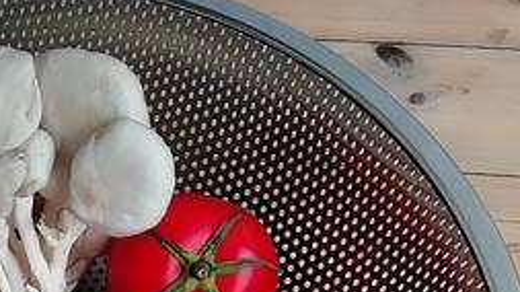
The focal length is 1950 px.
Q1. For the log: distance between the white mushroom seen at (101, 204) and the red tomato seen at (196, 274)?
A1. Roughly 3.8 centimetres.

